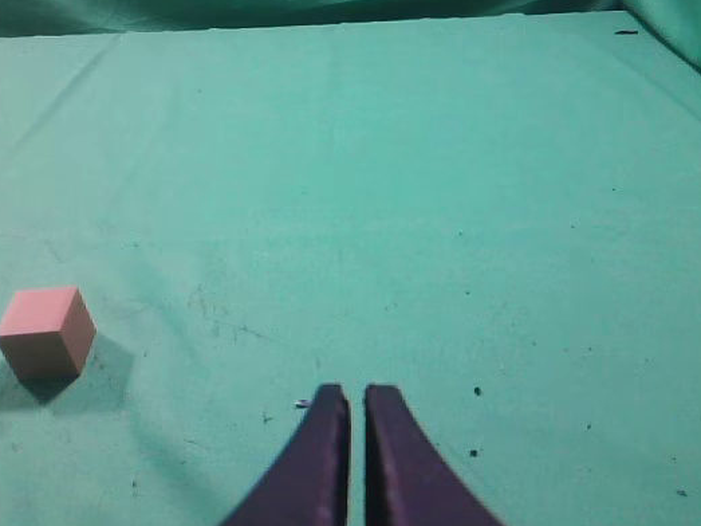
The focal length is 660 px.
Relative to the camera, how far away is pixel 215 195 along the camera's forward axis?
42.8 centimetres

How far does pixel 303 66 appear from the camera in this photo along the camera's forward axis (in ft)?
1.920

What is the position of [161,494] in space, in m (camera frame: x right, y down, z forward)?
(-0.073, 0.090, 0.260)

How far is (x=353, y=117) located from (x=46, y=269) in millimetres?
242

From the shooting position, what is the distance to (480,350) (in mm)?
304

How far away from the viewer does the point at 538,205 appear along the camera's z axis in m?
0.393

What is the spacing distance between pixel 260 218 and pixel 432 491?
33.2 centimetres

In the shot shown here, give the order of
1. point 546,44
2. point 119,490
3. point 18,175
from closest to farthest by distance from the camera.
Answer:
point 119,490 < point 18,175 < point 546,44

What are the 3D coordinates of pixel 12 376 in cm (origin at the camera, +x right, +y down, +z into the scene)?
(-15.9, 5.3, 31.6)

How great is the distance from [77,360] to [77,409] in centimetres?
2.6

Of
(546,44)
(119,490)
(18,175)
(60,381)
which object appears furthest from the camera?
(546,44)

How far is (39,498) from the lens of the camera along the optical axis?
0.865 ft

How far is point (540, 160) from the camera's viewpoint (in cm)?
43.5

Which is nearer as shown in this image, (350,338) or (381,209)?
(350,338)

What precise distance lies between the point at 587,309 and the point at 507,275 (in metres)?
0.044

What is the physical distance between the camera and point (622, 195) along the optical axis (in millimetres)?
397

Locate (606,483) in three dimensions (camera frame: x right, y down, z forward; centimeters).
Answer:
(9.6, 8.2, 24.9)

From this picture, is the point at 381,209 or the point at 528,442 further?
the point at 381,209

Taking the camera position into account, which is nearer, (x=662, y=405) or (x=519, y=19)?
(x=662, y=405)

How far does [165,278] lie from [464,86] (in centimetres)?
29.8

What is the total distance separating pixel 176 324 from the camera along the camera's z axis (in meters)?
0.335

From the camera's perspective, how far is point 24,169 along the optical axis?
1.554 feet

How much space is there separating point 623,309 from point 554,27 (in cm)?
39.4
